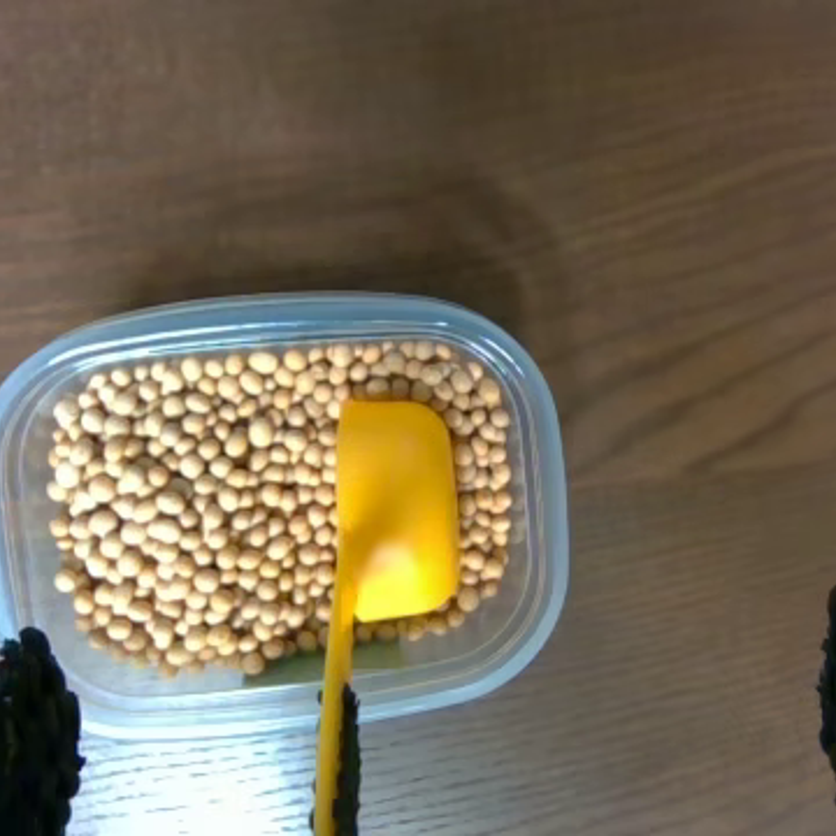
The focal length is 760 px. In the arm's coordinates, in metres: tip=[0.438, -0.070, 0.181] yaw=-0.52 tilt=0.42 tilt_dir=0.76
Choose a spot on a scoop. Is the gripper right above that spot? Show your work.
Scoop: at (393, 465)
Where the gripper would land: (370, 531)
Gap right in the picture ~ 0.006 m
Gap up in the picture ~ 0.018 m
Picture right, in the arm's axes = (cos(yaw), sin(yaw)) = (cos(-0.52), sin(-0.52)) = (0.868, -0.497)
Picture up, in the arm's axes = (-sin(yaw), cos(yaw)) = (0.497, 0.868)
Move = gap right * picture right + gap up * picture up = 0.006 * (0.868, -0.497) + 0.018 * (0.497, 0.868) = (0.014, 0.013) m
Goal = tip + move = (0.438, -0.070) + (0.014, 0.013) = (0.452, -0.057) m
Distance to move = sqrt(0.014**2 + 0.013**2) = 0.019 m
Lined up (within 0.02 m)? 0.019 < 0.02, so yes
